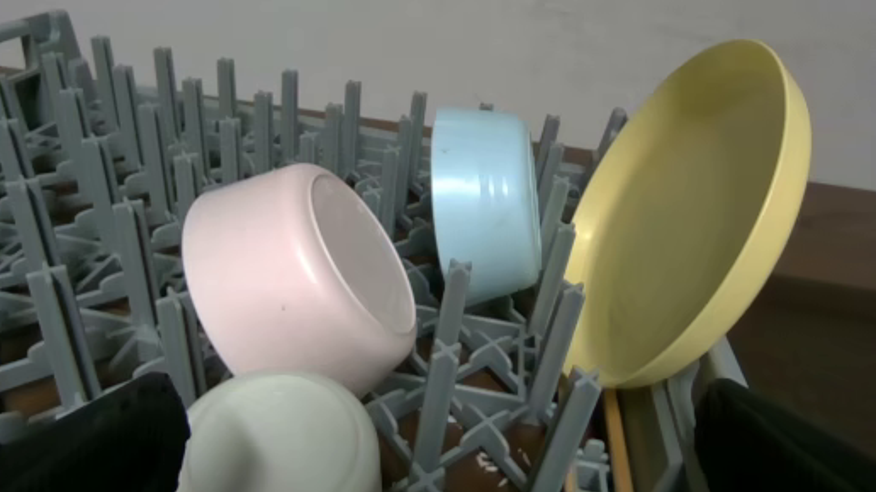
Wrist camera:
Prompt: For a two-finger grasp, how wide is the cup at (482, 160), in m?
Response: Around 0.052 m across.

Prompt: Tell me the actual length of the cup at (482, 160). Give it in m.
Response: Around 0.099 m long.

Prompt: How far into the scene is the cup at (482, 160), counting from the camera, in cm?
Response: 27.2 cm, roughly.

